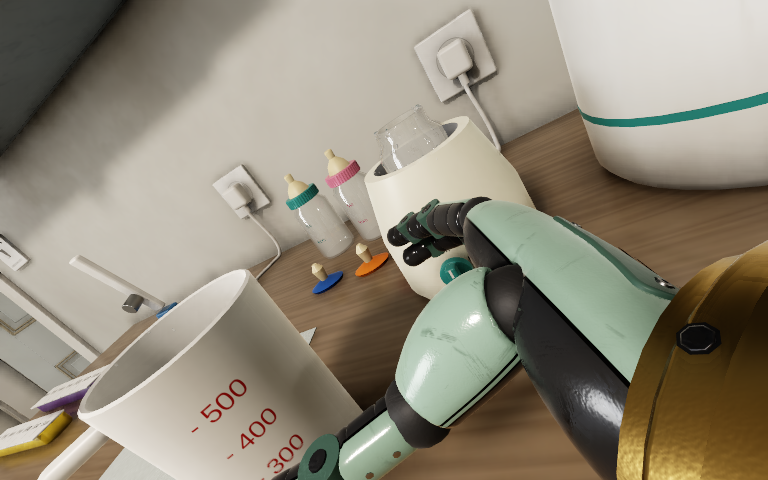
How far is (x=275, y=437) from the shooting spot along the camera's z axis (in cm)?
15.8

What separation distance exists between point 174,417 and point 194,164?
62.5 centimetres

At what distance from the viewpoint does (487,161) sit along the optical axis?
9.79 inches

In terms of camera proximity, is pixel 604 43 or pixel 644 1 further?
pixel 604 43

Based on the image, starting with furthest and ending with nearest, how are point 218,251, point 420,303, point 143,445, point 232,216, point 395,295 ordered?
point 218,251, point 232,216, point 395,295, point 420,303, point 143,445

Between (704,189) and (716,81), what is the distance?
0.077 metres

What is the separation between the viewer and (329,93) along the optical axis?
21.32 inches

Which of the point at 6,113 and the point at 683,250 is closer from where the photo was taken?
the point at 683,250

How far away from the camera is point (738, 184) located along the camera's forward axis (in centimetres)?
22.0

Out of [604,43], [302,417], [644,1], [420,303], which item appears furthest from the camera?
[420,303]

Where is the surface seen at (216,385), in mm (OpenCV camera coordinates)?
(-68, 59, 143)

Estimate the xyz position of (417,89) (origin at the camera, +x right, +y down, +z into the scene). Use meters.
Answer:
(0.049, -0.220, 0.514)

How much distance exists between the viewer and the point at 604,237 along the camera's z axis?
9.97 inches

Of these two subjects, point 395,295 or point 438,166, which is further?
point 395,295

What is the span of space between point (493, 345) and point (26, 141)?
39.45 inches

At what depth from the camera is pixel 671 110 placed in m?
0.217

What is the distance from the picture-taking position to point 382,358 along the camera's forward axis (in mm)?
278

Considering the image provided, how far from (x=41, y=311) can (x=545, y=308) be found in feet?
4.579

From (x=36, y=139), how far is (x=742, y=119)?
3.393ft

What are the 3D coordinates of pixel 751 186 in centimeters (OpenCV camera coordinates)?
(22.9, -3.3, 21.9)

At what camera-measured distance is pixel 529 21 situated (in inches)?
17.56

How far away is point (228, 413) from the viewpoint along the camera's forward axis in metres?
0.146

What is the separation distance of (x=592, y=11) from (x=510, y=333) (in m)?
0.246
